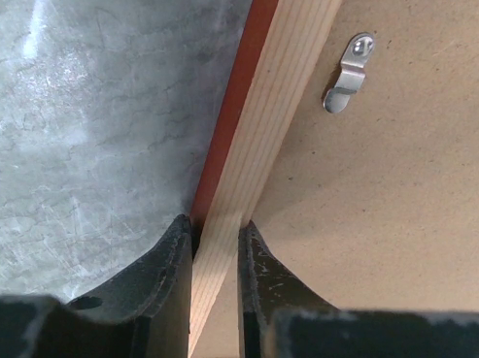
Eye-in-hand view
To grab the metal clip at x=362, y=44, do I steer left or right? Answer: Right
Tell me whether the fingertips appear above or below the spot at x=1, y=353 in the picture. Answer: Above
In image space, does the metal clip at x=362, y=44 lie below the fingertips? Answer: No
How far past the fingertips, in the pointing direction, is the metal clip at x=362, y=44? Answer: About 0.6 in
